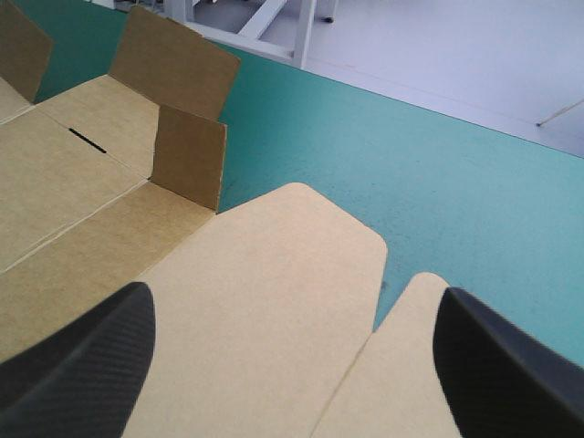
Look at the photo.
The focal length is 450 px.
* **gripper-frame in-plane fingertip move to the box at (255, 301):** 3.3 centimeters to the left / 15.1 centimeters down
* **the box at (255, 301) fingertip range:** 27.9 centimeters
